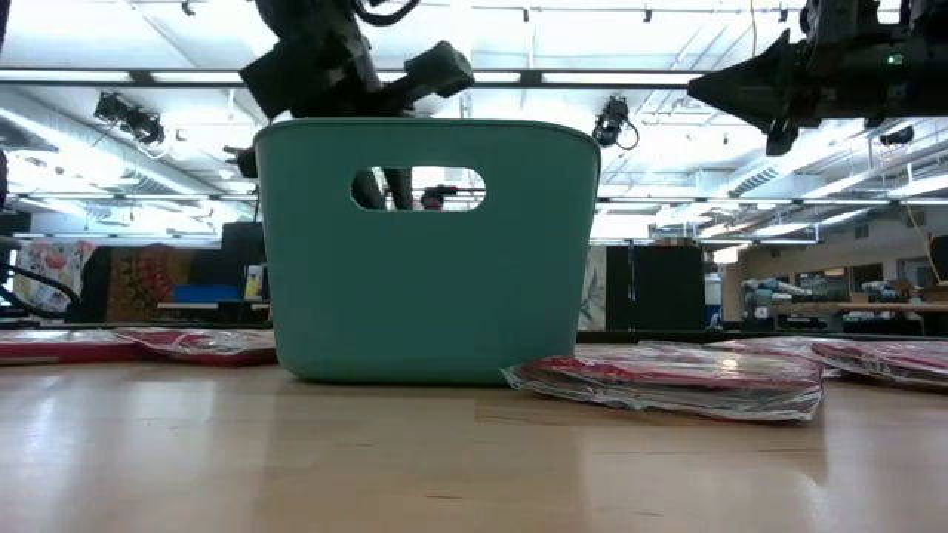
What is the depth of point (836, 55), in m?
0.312
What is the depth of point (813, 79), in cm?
33.8
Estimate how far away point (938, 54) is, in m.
0.342
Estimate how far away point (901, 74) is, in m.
0.350
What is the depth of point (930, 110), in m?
0.359
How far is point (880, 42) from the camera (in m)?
0.362
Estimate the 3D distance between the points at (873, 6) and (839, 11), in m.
0.086
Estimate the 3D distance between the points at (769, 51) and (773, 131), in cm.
11.3
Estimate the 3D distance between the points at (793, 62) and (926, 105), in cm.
9.8
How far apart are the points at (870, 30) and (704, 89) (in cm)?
11.5
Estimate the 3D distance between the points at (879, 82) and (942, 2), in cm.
7.2
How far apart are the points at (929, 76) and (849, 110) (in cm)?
4.8
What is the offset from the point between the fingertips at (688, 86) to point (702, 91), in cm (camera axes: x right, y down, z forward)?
0.7, 0.9, -1.4
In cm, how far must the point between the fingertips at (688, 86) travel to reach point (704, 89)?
1.8
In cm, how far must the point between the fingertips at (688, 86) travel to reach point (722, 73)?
2.9
